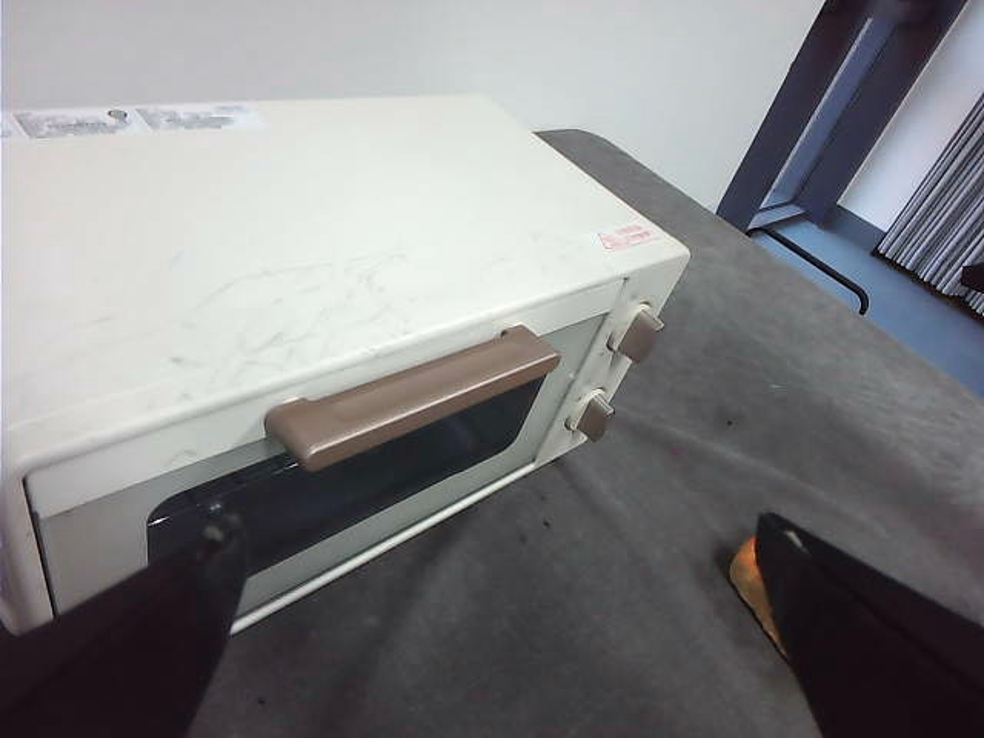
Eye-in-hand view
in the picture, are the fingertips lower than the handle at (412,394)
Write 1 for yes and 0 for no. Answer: 1.
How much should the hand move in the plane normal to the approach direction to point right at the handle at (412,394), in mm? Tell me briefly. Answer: Move the gripper 37 mm left and 35 mm down.
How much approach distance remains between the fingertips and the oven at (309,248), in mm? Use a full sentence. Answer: Measured along the approach axis, the fingertips are short of the oven at (309,248) by 202 mm.
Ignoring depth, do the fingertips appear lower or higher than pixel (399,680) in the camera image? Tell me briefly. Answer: In the camera image, the fingertips appear higher than pixel (399,680).
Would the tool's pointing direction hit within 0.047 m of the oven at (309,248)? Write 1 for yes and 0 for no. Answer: 0
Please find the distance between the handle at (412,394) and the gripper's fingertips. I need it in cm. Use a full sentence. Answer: The distance separating the handle at (412,394) from the fingertips is 16.0 cm.
